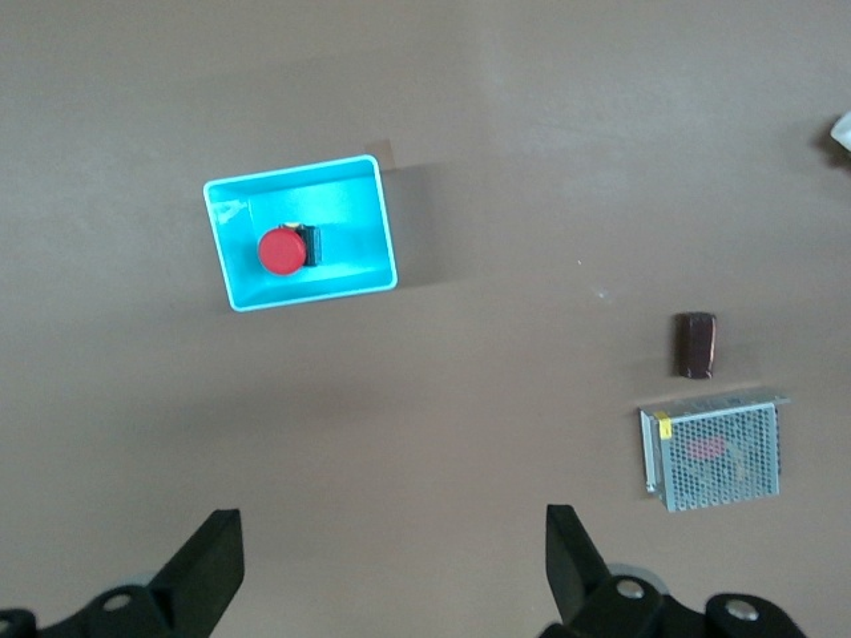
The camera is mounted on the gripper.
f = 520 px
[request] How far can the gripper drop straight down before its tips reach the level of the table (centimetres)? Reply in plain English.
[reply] The drop is 34.6 cm.
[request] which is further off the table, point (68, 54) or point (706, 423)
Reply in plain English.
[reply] Point (706, 423) is higher.
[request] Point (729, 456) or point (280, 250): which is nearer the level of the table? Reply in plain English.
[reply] It's point (729, 456).
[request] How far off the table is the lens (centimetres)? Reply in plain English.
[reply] It's 49.3 cm up.
